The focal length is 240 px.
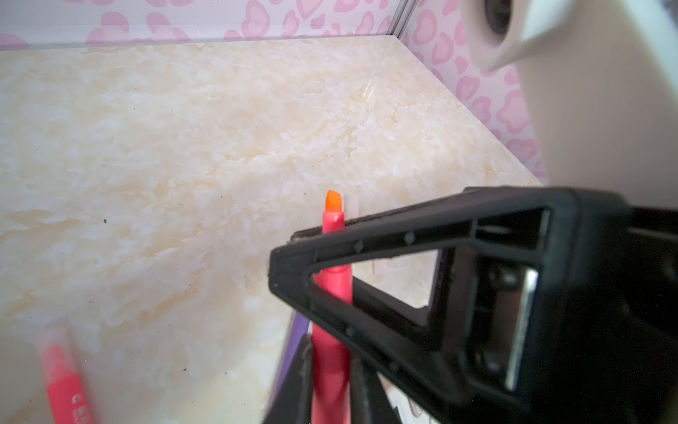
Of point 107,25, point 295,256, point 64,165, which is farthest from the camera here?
point 107,25

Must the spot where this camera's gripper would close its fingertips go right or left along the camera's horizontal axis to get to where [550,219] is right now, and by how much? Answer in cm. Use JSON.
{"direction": "right", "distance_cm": 4.7}

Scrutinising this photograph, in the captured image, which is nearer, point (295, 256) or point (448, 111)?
point (295, 256)

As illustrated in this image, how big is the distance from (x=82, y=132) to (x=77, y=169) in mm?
48

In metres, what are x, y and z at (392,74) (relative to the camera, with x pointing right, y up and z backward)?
(0.140, 0.287, -0.531)

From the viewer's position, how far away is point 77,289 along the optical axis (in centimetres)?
19.5

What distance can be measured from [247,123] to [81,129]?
0.177 meters

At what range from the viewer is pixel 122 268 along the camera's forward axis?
0.211m

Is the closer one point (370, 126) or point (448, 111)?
point (370, 126)

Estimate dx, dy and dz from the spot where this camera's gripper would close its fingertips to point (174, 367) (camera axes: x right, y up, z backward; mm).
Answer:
(-124, -66, -96)

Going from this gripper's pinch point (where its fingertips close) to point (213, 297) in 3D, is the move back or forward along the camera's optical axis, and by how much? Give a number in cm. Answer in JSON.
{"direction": "forward", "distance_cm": 12.8}

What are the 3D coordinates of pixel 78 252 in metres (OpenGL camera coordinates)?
(-0.220, -0.033, -0.207)

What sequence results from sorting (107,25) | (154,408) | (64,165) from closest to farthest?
1. (154,408)
2. (64,165)
3. (107,25)

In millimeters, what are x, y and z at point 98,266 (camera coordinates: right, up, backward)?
(-202, -45, -207)

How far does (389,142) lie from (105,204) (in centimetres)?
38.4

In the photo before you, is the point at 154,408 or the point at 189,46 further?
the point at 189,46

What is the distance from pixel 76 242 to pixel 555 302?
0.317m

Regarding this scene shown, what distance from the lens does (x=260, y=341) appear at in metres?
0.216

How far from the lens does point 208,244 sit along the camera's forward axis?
0.243m

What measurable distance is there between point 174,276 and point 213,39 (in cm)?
40.9

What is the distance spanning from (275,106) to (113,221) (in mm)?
248

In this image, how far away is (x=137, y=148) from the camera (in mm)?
269

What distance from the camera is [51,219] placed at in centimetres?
21.2

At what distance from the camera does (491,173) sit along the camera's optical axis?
463 mm

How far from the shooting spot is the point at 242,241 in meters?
0.255

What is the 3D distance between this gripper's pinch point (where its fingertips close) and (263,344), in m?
0.149

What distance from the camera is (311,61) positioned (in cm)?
45.8
